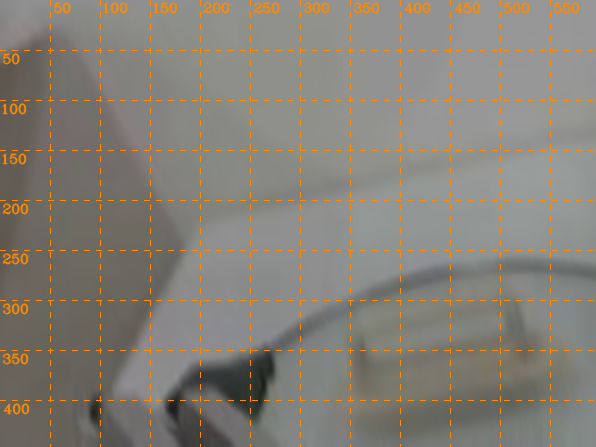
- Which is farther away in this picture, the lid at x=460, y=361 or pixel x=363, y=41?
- Pixel x=363, y=41
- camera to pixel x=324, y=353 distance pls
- Roughly 51.2 centimeters
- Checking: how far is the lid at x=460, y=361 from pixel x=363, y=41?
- Roughly 34.1 centimeters
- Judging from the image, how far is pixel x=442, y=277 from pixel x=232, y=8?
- Roughly 28.2 centimeters
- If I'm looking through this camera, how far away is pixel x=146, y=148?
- Roughly 74.9 centimeters
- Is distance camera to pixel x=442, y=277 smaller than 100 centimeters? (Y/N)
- Y
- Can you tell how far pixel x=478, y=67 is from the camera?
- Roughly 68.0 centimeters
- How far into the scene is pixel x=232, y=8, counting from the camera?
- Roughly 68.5 centimeters
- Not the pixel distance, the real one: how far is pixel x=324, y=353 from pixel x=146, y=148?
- Roughly 30.9 centimeters
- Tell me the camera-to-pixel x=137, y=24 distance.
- Roughly 70.1 centimeters
